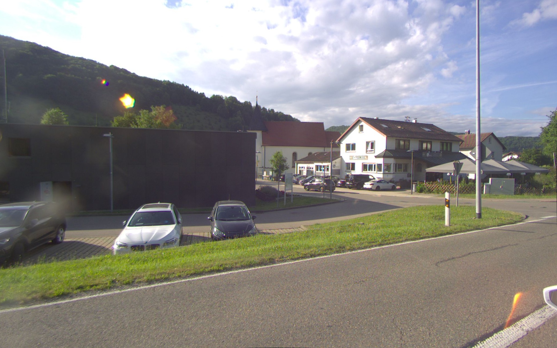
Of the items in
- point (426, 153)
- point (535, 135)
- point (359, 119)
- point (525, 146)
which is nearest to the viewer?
point (426, 153)

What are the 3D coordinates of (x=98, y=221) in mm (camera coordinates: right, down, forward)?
(-9766, 2322, 15344)

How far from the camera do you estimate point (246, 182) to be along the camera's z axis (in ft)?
74.7

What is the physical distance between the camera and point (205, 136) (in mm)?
21754

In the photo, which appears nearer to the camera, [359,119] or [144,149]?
[144,149]

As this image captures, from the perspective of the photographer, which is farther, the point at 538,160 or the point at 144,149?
the point at 538,160

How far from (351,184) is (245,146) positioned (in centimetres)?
2111

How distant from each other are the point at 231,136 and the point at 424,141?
109 ft

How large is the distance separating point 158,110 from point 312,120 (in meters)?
38.0

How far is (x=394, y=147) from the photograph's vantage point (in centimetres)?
4066

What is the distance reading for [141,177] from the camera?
20751mm

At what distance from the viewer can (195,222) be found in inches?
600

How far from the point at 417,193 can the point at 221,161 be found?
65.8 feet

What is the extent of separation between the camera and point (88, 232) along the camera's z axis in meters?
12.5

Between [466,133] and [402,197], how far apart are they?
43784mm

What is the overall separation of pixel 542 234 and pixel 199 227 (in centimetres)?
1251

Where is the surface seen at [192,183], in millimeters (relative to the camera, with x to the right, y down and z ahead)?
(-6651, 559, 21646)

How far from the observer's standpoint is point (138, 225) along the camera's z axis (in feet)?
30.5

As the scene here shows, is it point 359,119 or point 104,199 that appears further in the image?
point 359,119

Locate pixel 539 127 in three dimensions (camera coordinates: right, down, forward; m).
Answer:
(56.50, -10.18, 62.41)

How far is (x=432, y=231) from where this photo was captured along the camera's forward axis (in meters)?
7.83

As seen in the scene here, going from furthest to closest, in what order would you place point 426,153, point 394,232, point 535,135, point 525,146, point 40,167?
1. point 535,135
2. point 525,146
3. point 426,153
4. point 40,167
5. point 394,232

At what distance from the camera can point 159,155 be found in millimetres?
20949
